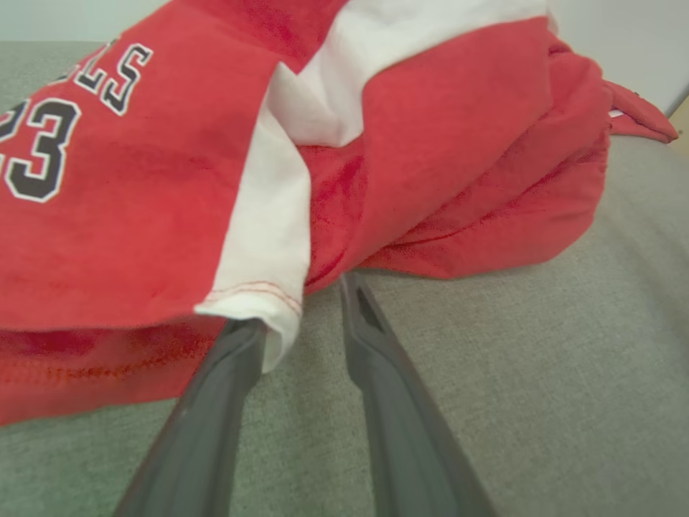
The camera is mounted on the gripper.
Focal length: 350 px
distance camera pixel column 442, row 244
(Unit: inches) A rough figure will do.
7 in.
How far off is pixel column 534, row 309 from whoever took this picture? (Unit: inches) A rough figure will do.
7 in.
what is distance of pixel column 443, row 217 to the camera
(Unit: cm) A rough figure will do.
18 cm.
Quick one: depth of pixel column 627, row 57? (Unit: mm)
872 mm.
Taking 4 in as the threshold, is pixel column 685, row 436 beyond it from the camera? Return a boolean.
True
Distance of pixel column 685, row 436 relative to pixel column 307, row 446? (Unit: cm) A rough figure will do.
18 cm.
